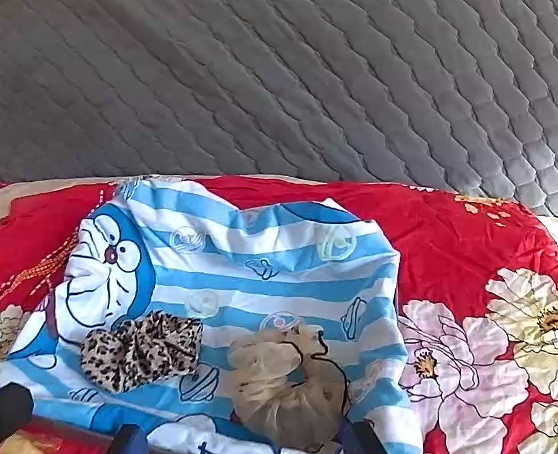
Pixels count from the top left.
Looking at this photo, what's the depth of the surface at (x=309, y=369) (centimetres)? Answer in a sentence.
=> From the viewpoint of this photo, the surface at (x=309, y=369) is 25.3 cm away.
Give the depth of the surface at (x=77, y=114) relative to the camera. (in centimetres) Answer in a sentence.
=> The camera sees the surface at (x=77, y=114) at a depth of 59.9 cm.
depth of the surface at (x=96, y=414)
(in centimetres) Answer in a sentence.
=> The depth of the surface at (x=96, y=414) is 22.4 cm.
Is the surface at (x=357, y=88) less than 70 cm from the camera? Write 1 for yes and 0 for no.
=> 1
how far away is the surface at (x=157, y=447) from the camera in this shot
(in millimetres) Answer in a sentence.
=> The camera is separated from the surface at (x=157, y=447) by 209 mm.
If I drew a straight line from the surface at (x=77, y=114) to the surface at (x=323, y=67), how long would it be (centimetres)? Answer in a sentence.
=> The surface at (x=77, y=114) and the surface at (x=323, y=67) are 41.2 cm apart.
